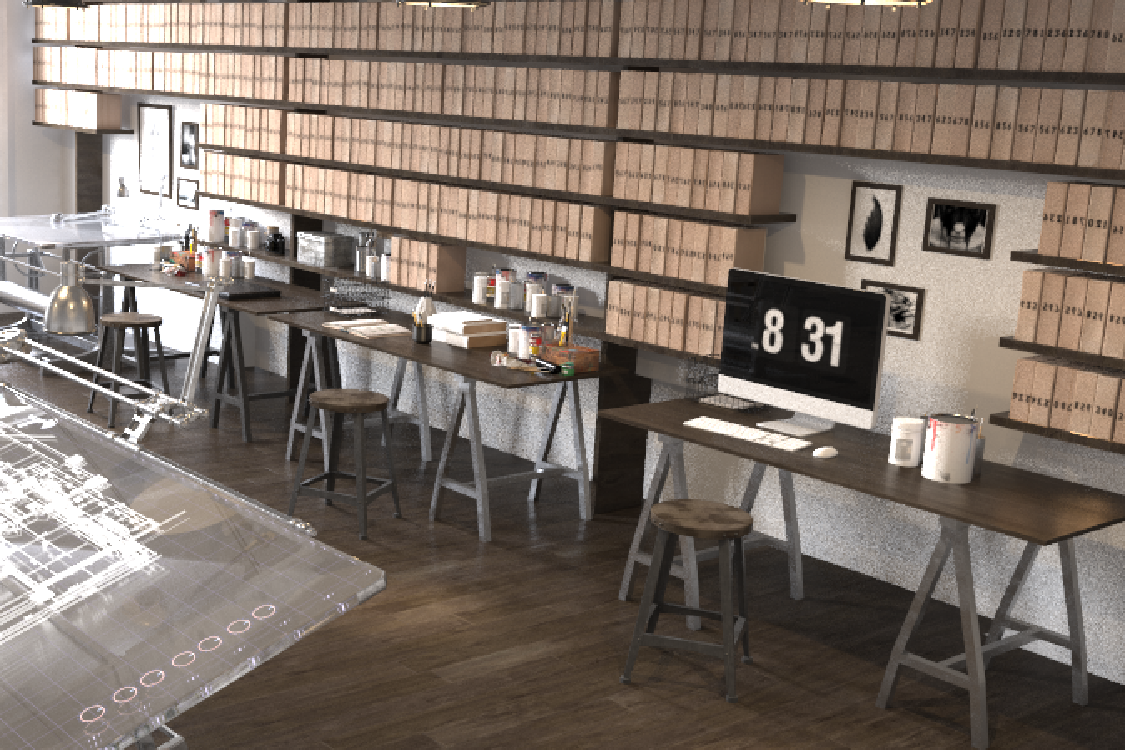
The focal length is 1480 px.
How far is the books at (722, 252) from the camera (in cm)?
558.8
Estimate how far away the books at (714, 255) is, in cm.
563.6
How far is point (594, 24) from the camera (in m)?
5.94
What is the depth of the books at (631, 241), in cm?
597.1
